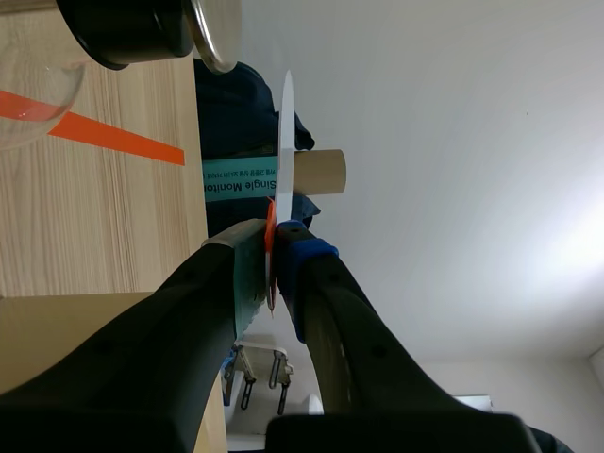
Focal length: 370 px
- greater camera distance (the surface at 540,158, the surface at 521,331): surface at 521,331
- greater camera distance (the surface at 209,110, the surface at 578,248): surface at 578,248
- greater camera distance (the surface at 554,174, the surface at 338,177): surface at 554,174
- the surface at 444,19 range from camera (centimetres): 85.8
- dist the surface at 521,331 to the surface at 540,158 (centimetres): 122.0
